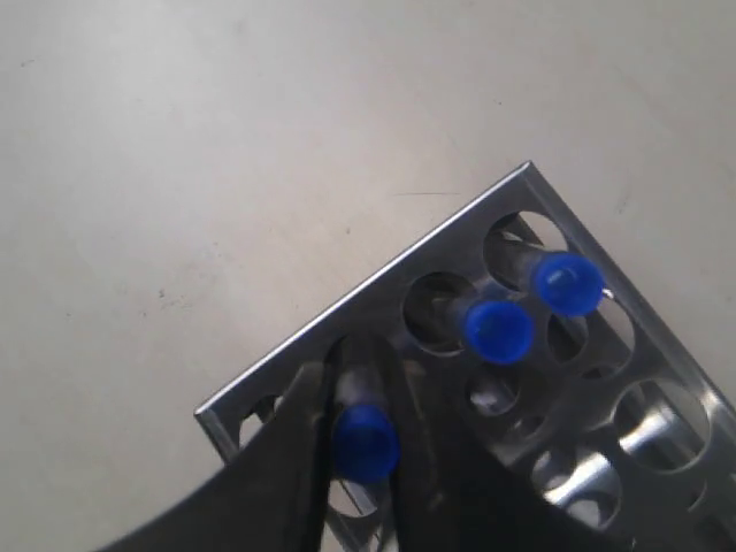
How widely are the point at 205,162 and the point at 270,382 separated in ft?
0.43

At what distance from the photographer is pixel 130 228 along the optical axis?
243 millimetres

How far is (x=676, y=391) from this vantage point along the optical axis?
0.14 metres

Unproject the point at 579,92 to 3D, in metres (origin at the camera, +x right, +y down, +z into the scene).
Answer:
(0.087, -0.065, 0.233)

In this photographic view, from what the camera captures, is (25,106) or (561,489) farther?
(25,106)

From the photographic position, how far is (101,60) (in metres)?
0.25

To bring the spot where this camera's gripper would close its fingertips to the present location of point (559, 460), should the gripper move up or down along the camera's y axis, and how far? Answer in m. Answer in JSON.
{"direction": "down", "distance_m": 0.019}

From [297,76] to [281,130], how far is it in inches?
0.97

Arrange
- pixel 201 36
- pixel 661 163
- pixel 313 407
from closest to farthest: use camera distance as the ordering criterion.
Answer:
pixel 313 407 < pixel 661 163 < pixel 201 36

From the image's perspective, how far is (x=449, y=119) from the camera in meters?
0.24

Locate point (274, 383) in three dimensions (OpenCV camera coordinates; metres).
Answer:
(-0.023, 0.033, 0.143)

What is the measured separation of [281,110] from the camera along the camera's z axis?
9.57 inches

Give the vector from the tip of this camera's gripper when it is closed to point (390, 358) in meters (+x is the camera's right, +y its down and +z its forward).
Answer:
(0.006, -0.008, 0.010)

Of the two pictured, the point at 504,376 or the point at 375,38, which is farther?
the point at 375,38

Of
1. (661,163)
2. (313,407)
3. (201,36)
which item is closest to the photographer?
(313,407)

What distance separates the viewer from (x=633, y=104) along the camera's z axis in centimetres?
23.0

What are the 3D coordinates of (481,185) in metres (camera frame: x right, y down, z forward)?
(0.047, -0.027, 0.232)

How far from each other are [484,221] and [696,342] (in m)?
0.13

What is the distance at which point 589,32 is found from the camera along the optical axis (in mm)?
235

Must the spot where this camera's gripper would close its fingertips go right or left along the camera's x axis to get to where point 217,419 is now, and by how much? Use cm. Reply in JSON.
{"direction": "left", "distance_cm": 3.7}

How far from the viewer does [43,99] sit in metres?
0.26

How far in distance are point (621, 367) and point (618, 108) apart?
132mm

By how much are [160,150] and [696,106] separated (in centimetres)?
22.1

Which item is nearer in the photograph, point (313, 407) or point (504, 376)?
point (313, 407)

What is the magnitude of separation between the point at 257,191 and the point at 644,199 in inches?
6.18

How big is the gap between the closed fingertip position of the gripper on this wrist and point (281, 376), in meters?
0.03

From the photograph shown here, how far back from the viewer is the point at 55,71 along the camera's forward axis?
0.26 metres
